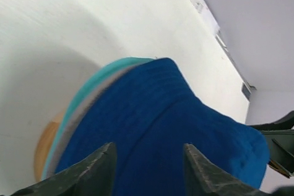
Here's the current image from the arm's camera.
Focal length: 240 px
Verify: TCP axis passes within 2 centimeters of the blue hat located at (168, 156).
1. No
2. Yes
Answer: 1.
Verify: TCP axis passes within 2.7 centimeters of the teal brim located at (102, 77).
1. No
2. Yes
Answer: 1.
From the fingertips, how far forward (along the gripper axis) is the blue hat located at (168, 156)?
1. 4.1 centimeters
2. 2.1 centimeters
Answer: 2.
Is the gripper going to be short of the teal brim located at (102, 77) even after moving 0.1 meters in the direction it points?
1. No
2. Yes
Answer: 1.
